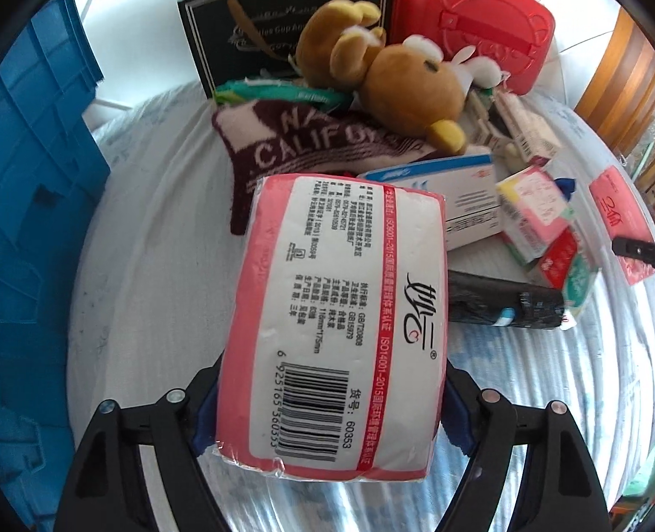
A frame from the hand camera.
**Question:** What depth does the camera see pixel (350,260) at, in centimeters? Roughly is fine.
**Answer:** Close to 9cm.

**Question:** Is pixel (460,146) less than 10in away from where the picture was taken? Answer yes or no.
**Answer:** Yes

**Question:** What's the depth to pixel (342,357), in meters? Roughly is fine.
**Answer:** Roughly 0.08m from the viewpoint.

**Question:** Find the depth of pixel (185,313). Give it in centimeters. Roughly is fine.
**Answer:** Depth: 18cm.

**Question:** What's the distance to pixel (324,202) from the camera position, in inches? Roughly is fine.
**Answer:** It's roughly 4in from the lens.

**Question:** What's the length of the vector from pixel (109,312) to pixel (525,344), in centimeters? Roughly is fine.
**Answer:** That's roughly 37cm.

